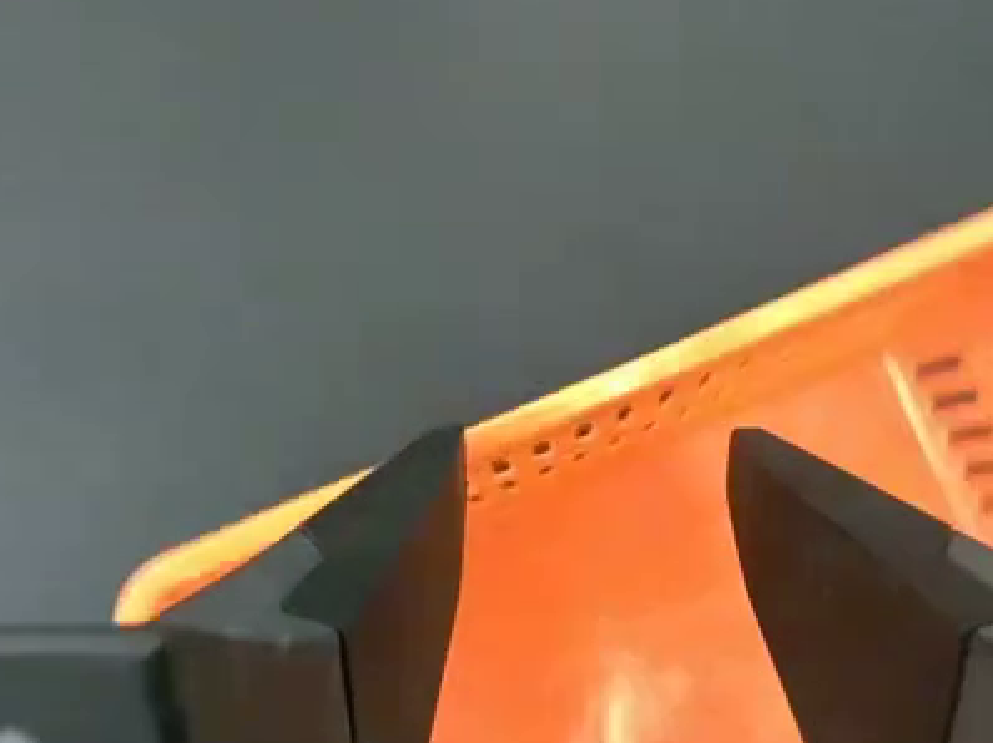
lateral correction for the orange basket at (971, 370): Right.
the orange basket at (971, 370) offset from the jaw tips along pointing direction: 5.2 cm.
